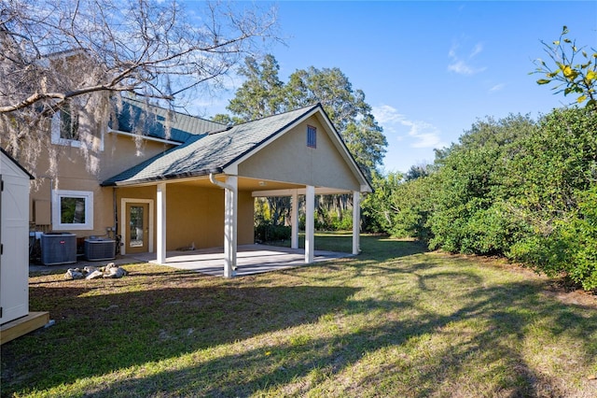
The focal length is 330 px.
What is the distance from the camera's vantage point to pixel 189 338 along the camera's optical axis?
4.40m

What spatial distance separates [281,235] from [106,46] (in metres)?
14.2

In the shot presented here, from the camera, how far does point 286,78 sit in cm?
3086

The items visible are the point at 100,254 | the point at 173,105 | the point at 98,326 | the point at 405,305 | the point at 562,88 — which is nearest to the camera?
the point at 562,88

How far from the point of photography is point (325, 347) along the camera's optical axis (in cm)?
413

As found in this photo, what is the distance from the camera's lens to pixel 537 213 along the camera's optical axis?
28.6 feet

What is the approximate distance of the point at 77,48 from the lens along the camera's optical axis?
20.8 feet

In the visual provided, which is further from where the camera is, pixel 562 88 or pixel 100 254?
pixel 100 254

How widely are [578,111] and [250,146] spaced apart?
8082mm

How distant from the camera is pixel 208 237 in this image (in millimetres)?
14500

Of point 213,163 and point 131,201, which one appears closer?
point 213,163

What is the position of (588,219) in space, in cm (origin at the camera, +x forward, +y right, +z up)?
(641, 558, -39)

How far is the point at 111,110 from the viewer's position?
8.98m

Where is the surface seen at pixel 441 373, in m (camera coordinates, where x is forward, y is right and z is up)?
(3.47, 1.50, -1.82)

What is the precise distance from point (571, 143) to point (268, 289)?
795 cm

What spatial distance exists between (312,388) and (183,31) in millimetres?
6703

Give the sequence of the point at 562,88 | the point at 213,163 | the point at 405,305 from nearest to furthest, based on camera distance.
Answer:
1. the point at 562,88
2. the point at 405,305
3. the point at 213,163

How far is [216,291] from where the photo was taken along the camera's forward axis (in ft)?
22.9

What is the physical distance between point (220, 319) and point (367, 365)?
2493 millimetres

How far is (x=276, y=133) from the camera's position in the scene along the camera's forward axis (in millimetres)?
9273

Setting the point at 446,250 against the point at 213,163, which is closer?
the point at 213,163

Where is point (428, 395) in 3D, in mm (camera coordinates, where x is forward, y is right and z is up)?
(3053, 1195, -1803)

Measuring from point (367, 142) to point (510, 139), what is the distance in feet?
48.4
